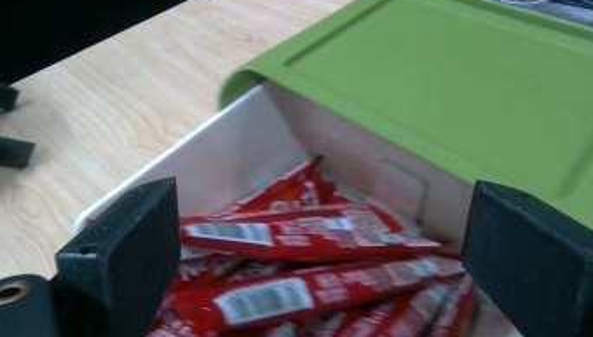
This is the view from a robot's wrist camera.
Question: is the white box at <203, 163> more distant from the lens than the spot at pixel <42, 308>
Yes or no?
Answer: Yes.

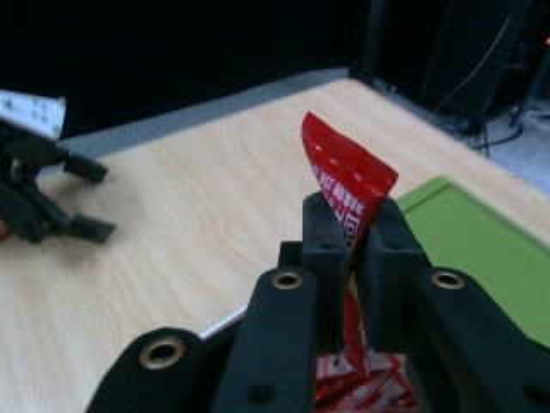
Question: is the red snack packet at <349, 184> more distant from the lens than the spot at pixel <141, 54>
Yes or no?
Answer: No.

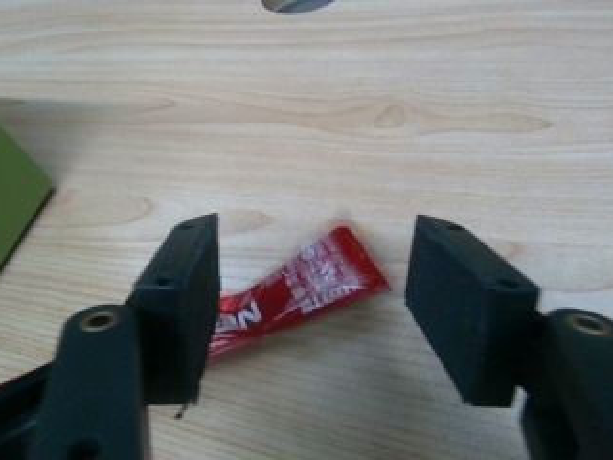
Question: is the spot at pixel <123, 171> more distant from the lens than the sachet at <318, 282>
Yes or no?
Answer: Yes.

